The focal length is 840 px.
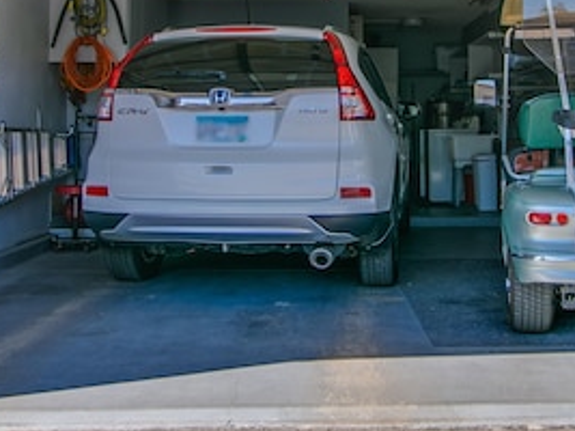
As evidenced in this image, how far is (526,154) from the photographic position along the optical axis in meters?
5.39

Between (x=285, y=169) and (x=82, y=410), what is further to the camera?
(x=285, y=169)

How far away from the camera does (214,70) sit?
206 inches

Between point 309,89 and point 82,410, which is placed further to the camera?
point 309,89

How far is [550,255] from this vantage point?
424cm

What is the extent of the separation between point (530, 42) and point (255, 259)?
2.92 meters

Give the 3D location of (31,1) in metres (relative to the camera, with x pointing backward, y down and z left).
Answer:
(-7.60, -1.93, 2.30)

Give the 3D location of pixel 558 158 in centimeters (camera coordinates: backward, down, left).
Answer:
(-539, -37, -177)

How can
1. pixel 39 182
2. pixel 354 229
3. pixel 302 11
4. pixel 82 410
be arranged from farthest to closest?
pixel 302 11 → pixel 39 182 → pixel 354 229 → pixel 82 410

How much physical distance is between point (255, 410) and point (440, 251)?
436 centimetres

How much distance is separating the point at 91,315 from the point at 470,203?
643cm

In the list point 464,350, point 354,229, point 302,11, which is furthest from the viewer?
point 302,11

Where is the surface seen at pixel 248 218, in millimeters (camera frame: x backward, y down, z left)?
(-5119, 10, 225)

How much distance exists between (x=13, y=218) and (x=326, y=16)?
5.38 m

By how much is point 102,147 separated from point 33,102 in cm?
270

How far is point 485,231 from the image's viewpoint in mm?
8930

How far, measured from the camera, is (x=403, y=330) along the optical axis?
15.5 ft

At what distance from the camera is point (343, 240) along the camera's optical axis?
5.13 m

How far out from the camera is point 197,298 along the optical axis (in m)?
5.64

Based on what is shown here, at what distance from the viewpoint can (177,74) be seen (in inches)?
207

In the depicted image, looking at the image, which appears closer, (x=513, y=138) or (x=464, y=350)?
(x=464, y=350)

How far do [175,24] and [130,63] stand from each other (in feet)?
19.4

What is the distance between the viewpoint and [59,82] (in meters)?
8.31
